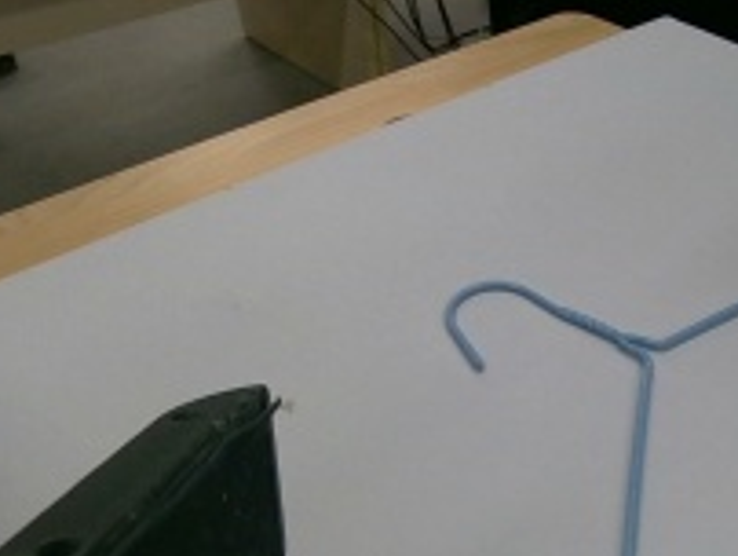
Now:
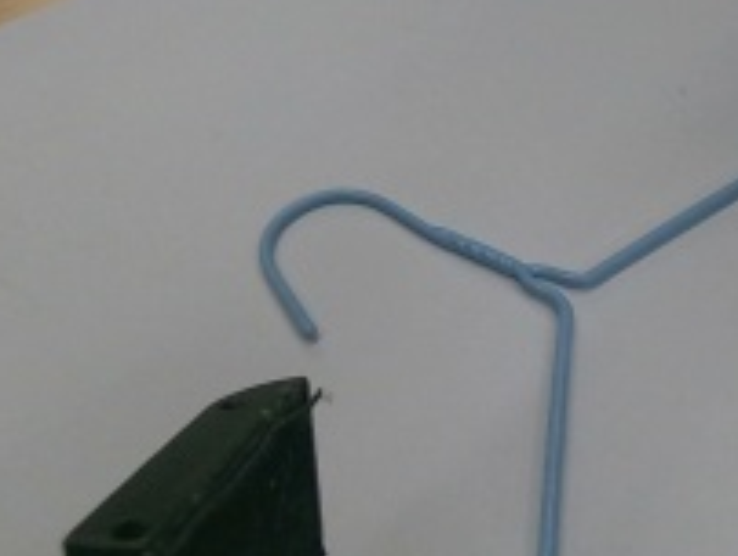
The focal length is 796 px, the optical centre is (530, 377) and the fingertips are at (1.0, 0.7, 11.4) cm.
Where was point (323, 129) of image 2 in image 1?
[485, 243]
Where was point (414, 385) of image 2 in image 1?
[546, 403]
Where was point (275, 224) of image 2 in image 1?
[455, 299]
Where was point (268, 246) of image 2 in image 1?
[450, 312]
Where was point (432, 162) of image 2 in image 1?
[559, 267]
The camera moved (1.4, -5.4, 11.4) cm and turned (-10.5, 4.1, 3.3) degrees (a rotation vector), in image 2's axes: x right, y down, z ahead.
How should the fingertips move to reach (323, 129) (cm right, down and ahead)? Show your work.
Same point in image 1: (485, 243)
Lens distortion: small
Without the rotation = (485, 243) rotated by (10.5, -4.1, -3.3) degrees = (411, 90)
Shift in x = 411 - 323 = 88 px
Pixels from centre = 411 - 530 = -119 px
Depth = (focal length × move right - pixels from centre × move ahead) / shift = (796 × 1.4 - (-119) × 11.4) / 88 = (1114.4 - (-1356.6)) / 88 = 2471 / 88 = 28.1 cm
Right of the camera = (x - centre x) × depth / focal length = (323 - 530) × 28.1 / 796 = -7.3 cm
Down from the camera = (y - centre y) × depth / focal length = (129 - 377) × 28.1 / 796 = -8.8 cm
From the fingertips = (right, down, depth) - fingertips = (-7.3, -8.8, 28.1) - (1.0, 0.7, 11.4) = (-8.3, -9.5, 16.7) cm
Between the fingers? no
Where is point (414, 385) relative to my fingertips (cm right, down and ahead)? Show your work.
Same point in image 1: (546, 403)
Lens distortion: small
Without the rotation = (546, 403) rotated by (10.5, -4.1, -3.3) degrees = (486, 257)
Shift in y = 257 - 385 = -128 px
Pixels from centre = 257 - 377 = -120 px
Depth = (focal length × move down - pixels from centre × move ahead) / shift = (796 × (-5.4) - (-120) × 11.4) / (-128) = (-4298.4 - (-1368)) / (-128) = -2930.4 / (-128) = 22.9 cm
Right of the camera = (x - centre x) × depth / focal length = (414 - 530) × 22.9 / 796 = -3.3 cm
Down from the camera = (y - centre y) × depth / focal length = (385 - 377) × 22.9 / 796 = 0.2 cm
From the fingertips = (right, down, depth) - fingertips = (-3.3, 0.2, 22.9) - (1.0, 0.7, 11.4) = (-4.3, -0.5, 11.5) cm
Between the fingers? no
